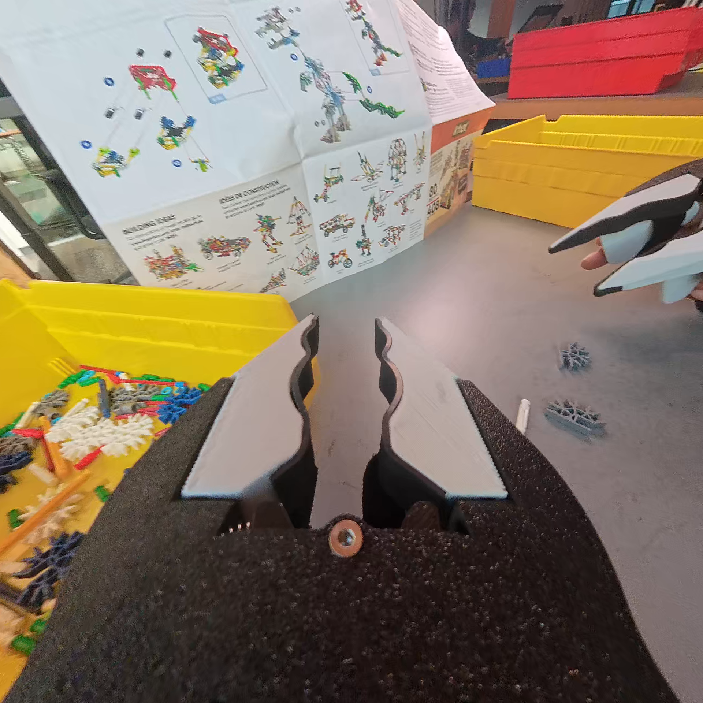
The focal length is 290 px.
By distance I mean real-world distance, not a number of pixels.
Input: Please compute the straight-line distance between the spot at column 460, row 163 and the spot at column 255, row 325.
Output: Roughly 46.4 centimeters.
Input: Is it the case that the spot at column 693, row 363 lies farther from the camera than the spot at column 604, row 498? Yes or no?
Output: yes
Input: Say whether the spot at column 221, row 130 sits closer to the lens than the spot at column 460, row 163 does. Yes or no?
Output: yes
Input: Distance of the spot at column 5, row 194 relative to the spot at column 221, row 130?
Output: Approximately 179.6 centimeters.
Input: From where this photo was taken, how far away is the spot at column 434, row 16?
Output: Roughly 56.4 centimeters.
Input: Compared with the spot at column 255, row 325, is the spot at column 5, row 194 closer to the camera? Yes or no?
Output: no
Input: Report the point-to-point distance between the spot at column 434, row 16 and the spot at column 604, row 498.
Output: Close to 82.6 centimeters.
